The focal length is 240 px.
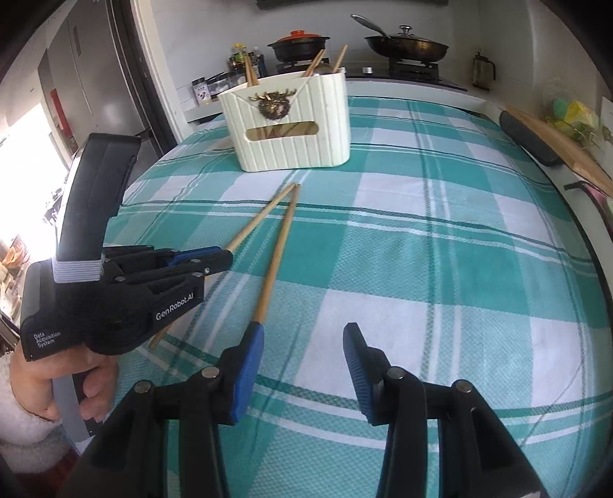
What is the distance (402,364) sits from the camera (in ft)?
0.430

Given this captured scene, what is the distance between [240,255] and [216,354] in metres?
0.095

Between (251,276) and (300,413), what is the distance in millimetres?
117

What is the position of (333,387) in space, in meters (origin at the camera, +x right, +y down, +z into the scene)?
(0.020, 0.076, 0.131)

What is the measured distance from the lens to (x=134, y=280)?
111mm

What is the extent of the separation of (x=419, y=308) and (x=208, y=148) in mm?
505

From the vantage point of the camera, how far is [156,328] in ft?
0.325

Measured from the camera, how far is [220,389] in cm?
7.2

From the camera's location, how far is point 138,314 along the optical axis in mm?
88

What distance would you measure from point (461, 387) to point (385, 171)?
0.268 meters

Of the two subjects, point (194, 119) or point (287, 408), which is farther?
point (194, 119)

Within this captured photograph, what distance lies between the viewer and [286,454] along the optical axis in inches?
4.18

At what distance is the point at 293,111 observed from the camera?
235mm

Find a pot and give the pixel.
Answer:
(299, 44)

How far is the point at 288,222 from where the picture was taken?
229 millimetres

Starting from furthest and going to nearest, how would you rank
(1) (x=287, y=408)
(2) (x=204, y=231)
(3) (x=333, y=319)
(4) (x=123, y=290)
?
(2) (x=204, y=231), (3) (x=333, y=319), (1) (x=287, y=408), (4) (x=123, y=290)

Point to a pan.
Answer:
(406, 44)

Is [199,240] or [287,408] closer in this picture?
[287,408]

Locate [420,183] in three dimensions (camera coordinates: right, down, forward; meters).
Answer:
(0.142, -0.097, 0.244)
